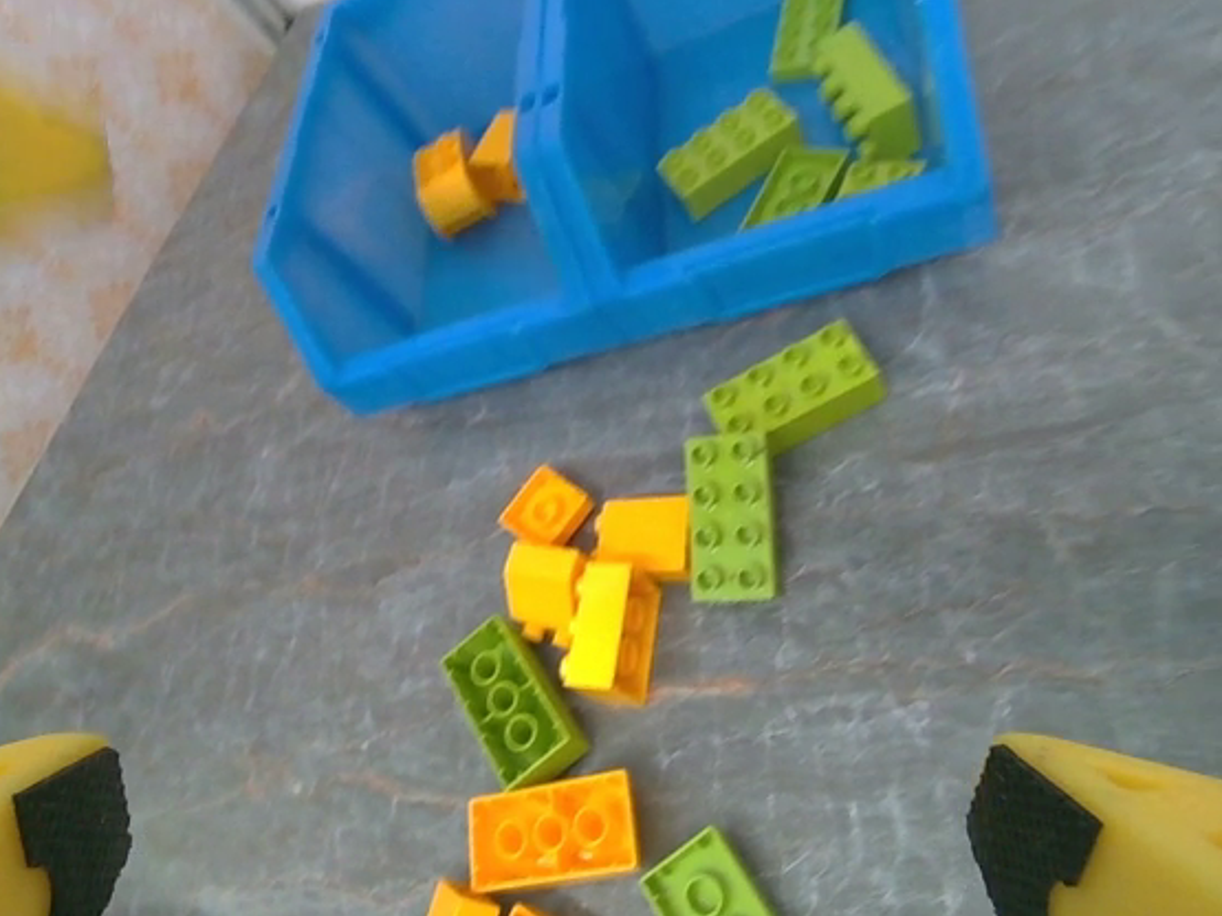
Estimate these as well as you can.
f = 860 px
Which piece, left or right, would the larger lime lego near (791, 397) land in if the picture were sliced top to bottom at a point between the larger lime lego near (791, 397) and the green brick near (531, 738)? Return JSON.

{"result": "right"}

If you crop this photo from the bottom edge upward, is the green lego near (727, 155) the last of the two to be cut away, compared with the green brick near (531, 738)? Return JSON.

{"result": "yes"}

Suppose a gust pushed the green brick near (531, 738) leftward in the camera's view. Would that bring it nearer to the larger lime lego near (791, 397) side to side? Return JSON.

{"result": "no"}

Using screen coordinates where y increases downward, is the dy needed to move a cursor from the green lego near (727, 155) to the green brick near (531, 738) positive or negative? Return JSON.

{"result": "positive"}

